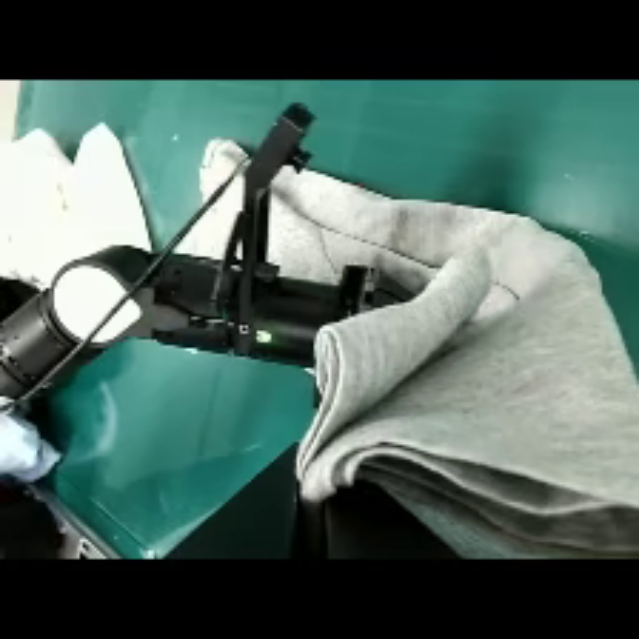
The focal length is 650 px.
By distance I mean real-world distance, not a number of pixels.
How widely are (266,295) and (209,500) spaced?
28.2 cm

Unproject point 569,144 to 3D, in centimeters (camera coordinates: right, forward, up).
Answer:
(17.8, 40.1, 12.9)

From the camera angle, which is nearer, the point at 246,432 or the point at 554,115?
the point at 554,115

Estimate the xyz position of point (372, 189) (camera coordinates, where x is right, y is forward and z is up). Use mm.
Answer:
(71, 492, 125)

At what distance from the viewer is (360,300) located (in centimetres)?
39.8

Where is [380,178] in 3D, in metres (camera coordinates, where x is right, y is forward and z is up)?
(0.077, 0.487, 0.132)

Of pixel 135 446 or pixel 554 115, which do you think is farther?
pixel 135 446

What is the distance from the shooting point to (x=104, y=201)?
68.8 centimetres

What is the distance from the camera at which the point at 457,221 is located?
429 mm

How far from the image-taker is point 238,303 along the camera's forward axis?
15.78 inches

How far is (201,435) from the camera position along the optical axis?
24.57 inches

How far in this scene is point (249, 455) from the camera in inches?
22.87

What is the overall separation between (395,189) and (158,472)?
1.215 feet

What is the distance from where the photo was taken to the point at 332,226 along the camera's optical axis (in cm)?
49.5

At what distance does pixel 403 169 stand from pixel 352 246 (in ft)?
0.219

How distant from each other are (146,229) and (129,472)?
10.11 inches

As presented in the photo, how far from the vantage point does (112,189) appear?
0.680 metres

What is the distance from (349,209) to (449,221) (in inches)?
3.22

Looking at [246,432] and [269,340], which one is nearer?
[269,340]

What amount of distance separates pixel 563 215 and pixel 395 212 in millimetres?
110

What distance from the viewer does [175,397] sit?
64.7 cm
